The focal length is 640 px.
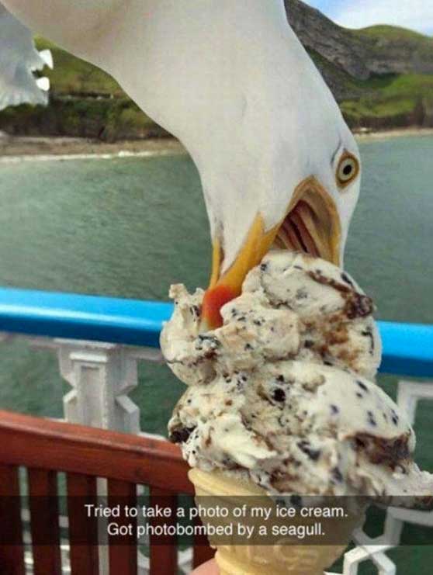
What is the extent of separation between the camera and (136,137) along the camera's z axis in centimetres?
533

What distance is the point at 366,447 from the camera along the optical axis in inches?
9.5

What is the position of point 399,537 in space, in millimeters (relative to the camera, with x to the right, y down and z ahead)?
(160, 219, 559)

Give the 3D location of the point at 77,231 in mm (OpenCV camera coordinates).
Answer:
(-937, -376, 4293)

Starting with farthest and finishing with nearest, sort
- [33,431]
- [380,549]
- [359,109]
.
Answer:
1. [359,109]
2. [380,549]
3. [33,431]

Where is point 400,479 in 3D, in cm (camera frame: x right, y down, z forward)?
(7, 8, 25)

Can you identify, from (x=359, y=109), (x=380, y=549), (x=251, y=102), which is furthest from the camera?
(x=359, y=109)

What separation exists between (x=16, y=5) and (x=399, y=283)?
321cm

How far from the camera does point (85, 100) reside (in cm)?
569

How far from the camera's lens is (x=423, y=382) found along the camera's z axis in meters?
0.51

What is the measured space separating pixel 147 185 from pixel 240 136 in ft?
16.6

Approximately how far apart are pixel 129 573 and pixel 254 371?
286 mm

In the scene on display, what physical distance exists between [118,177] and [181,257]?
219 centimetres

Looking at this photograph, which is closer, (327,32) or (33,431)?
(33,431)

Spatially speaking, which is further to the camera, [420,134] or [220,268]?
[420,134]

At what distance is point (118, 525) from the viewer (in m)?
0.48

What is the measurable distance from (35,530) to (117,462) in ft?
0.31

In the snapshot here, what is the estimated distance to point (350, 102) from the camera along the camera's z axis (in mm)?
3791

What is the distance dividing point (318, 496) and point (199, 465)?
0.05 m

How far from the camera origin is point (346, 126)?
0.31 metres

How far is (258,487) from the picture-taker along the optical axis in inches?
10.3

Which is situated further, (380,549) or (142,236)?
(142,236)

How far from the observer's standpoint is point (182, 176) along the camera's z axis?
213 inches
